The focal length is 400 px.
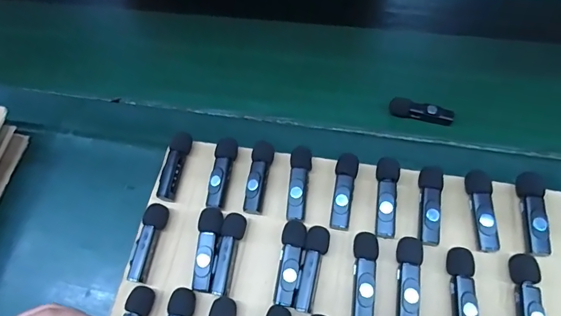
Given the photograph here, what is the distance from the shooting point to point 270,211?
34.4 centimetres

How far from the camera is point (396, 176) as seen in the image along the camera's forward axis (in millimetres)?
333

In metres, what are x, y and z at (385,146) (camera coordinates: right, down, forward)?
(0.111, -0.012, 0.421)

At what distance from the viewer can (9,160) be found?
0.430 m

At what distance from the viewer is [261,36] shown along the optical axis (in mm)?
571

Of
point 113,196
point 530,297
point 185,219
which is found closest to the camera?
point 530,297

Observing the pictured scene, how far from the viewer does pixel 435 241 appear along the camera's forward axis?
31.1 cm

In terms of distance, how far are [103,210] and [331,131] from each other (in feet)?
0.846

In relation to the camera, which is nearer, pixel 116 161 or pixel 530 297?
pixel 530 297

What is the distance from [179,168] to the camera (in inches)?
14.26

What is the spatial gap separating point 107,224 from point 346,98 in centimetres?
29.9

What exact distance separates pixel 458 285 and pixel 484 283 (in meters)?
0.028

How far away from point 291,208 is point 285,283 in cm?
6.0

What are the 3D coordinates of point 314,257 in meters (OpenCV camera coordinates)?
(0.026, 0.076, 0.307)

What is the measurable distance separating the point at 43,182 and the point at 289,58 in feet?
1.069

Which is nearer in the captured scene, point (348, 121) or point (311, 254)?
point (311, 254)

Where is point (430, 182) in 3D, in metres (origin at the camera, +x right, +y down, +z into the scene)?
(0.123, 0.020, 0.328)

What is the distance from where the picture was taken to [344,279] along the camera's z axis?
0.317 metres

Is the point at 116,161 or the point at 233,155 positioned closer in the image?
the point at 233,155

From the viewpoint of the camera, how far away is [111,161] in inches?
17.04

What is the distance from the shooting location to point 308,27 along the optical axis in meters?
0.584

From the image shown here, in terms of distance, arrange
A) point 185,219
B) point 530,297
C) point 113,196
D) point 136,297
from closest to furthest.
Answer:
point 530,297 < point 136,297 < point 185,219 < point 113,196

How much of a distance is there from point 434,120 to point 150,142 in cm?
30.8
